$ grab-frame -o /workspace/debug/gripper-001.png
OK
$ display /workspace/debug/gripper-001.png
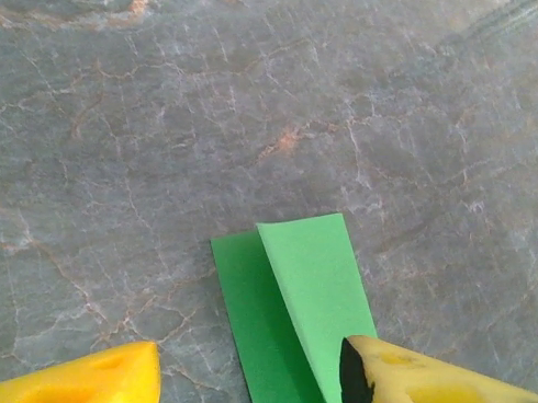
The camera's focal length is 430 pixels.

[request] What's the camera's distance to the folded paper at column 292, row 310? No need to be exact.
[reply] 9 in.
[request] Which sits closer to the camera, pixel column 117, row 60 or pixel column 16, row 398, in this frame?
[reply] Pixel column 16, row 398.
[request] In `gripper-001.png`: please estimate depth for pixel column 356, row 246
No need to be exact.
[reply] 11 in.
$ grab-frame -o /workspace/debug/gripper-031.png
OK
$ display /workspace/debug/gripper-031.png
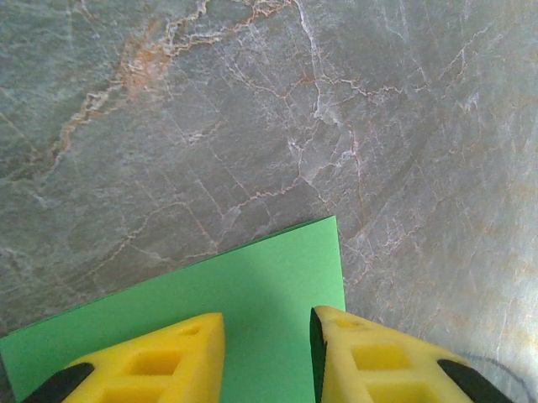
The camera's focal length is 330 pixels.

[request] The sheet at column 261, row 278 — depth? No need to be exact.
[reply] 4 in.
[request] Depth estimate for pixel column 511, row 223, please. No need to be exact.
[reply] 11 in.
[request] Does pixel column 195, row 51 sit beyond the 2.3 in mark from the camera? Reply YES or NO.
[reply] YES.
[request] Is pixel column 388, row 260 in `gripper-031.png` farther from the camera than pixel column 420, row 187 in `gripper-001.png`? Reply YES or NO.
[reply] NO.
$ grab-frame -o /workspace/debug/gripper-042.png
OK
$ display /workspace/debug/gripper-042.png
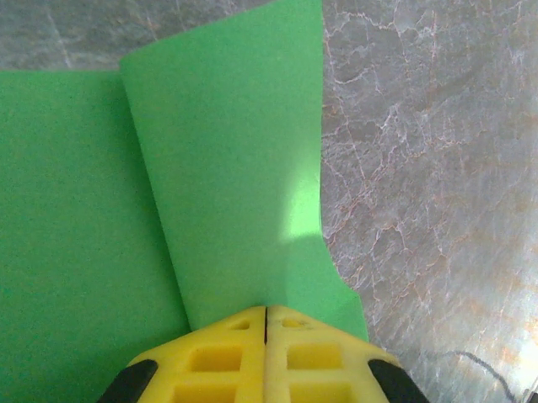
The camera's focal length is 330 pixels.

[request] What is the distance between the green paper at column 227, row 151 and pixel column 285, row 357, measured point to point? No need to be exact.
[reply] 2 in.
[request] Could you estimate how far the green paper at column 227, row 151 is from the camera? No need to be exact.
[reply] 3 in.
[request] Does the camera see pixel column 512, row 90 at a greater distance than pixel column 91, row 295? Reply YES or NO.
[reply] YES.
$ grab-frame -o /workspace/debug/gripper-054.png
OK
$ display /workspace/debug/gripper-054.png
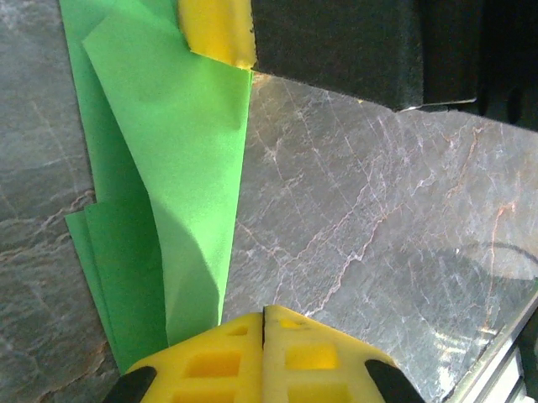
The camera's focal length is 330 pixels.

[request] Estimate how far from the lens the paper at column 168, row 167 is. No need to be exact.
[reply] 4 in.
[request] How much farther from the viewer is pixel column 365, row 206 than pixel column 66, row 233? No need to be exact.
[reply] 3 in.
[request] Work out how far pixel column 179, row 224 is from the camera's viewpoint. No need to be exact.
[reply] 4 in.
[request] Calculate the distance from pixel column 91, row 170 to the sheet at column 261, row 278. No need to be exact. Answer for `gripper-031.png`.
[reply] 2 in.
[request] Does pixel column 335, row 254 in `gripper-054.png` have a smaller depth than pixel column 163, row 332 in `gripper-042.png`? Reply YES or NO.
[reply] NO.
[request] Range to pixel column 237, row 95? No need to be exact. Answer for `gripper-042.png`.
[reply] 3 in.
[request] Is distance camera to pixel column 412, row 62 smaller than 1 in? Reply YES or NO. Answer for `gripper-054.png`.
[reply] NO.
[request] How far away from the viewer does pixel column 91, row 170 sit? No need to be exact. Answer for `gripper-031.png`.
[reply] 3 in.
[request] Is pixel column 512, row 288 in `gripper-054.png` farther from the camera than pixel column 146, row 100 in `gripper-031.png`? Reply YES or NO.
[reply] YES.
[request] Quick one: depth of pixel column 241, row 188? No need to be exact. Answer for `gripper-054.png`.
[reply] 4 in.
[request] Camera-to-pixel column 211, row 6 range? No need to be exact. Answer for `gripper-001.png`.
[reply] 10 in.
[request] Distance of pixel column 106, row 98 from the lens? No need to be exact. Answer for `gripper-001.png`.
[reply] 8 in.
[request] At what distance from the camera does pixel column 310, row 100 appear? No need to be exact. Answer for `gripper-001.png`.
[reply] 11 in.
